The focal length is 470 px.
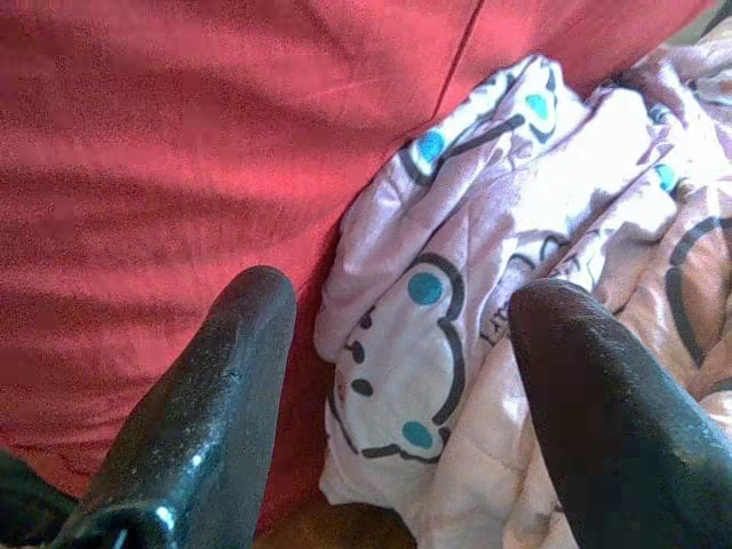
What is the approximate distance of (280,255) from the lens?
12.03 inches

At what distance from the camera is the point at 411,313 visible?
37.2 cm

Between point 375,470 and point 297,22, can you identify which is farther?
point 375,470

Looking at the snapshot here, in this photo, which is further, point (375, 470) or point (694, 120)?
point (694, 120)

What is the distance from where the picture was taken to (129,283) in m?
0.198

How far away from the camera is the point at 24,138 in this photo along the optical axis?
0.117m

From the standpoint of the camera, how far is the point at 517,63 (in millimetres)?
398

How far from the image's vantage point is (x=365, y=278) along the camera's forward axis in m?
0.381

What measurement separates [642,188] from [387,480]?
345 millimetres

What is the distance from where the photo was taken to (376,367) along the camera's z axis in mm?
402

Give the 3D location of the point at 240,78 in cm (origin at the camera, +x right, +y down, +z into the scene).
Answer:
(-3.9, -6.0, 14.2)

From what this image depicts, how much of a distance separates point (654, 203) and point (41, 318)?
1.391 ft

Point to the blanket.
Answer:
(459, 287)

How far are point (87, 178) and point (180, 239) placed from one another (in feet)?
0.193

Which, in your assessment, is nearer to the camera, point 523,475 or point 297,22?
point 297,22

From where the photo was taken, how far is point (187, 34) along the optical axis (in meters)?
0.119

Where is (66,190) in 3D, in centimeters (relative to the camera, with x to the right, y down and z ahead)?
(-9.0, -2.5, 13.7)

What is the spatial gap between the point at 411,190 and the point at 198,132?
0.231 meters
